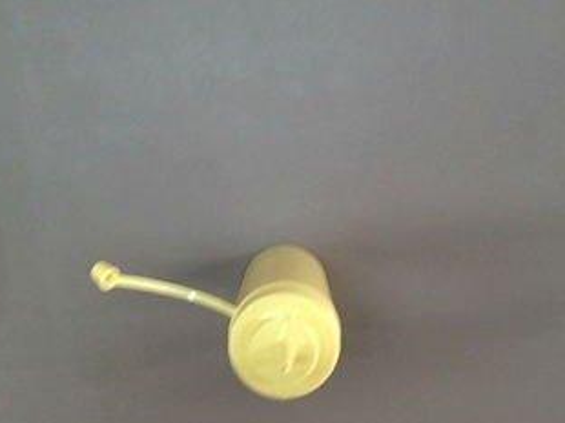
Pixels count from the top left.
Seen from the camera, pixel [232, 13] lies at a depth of 21 in.
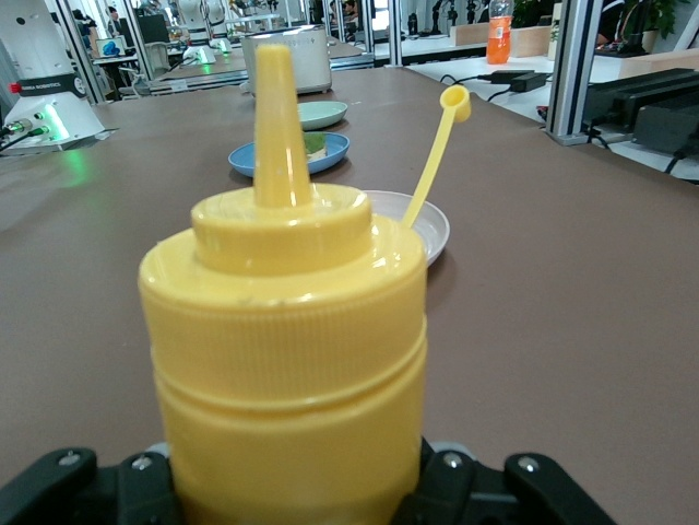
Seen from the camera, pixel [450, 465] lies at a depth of 4 in.
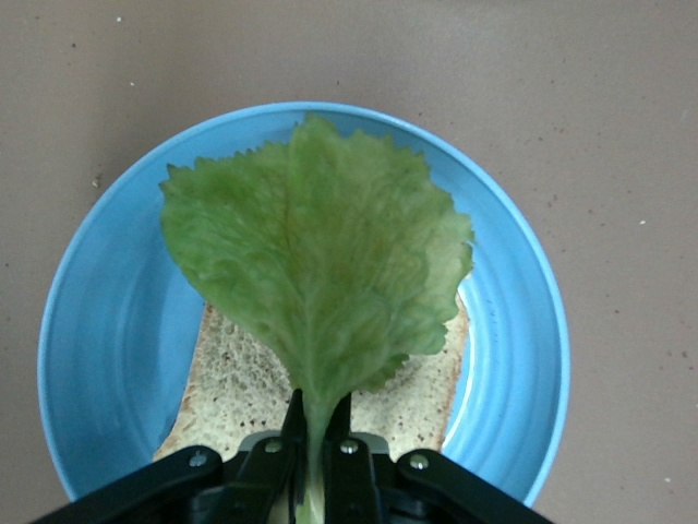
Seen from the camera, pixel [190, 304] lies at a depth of 7 in.
